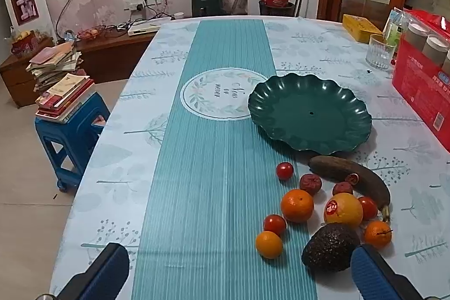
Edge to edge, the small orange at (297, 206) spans 4.4 centimetres.
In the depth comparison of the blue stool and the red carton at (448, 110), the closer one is the red carton.
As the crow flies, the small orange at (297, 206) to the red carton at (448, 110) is 40.7 centimetres.
